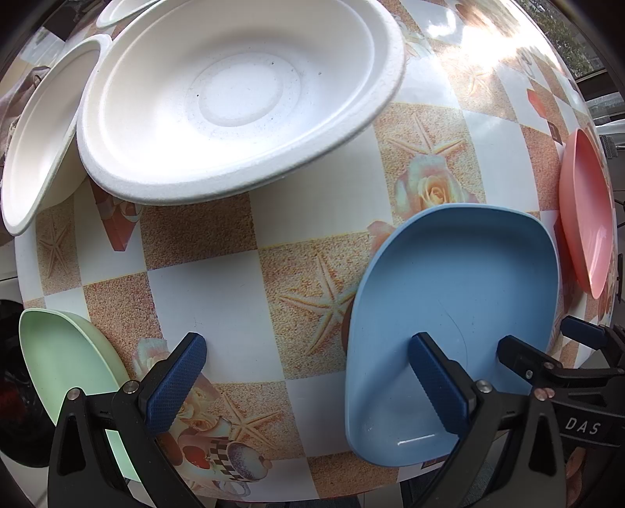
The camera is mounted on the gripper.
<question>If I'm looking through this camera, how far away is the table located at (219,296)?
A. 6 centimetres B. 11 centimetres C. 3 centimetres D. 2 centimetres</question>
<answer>B</answer>
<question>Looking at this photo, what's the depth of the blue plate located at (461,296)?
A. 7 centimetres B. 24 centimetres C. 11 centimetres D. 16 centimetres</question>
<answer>C</answer>
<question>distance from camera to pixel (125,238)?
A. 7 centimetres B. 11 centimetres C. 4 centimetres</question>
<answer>B</answer>
